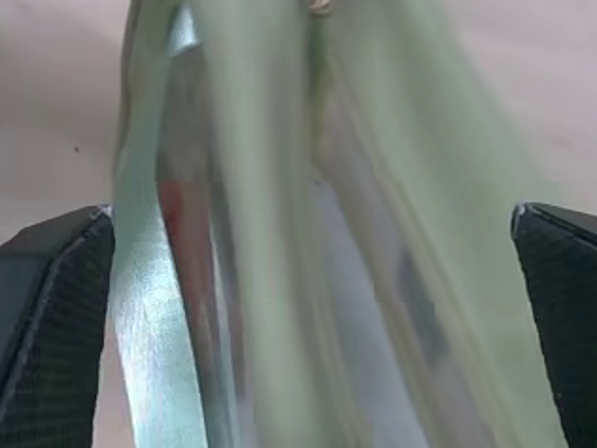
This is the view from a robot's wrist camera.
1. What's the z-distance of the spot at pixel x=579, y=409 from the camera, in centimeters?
8.8 cm.
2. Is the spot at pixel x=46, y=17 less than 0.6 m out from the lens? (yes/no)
Yes.
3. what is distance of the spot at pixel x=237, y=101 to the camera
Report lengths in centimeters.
15.8 cm.
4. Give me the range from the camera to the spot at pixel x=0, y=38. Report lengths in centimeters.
35.1 cm.
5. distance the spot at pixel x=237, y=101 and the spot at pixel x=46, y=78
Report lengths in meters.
0.218 m.
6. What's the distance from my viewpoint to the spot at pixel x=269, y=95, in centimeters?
16.3 cm.
